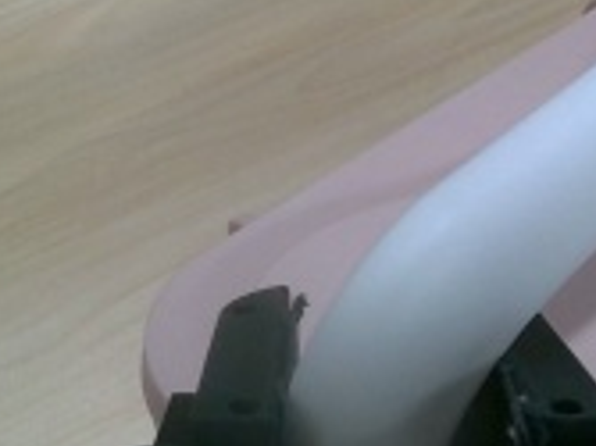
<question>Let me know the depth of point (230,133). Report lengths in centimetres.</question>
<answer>Roughly 35.4 cm.</answer>
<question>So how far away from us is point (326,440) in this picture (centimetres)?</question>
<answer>Close to 8.7 cm.</answer>
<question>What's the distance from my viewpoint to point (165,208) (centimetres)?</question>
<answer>That's 33.4 cm.</answer>
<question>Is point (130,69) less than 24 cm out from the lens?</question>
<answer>No.</answer>
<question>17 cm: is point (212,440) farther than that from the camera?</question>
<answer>No.</answer>
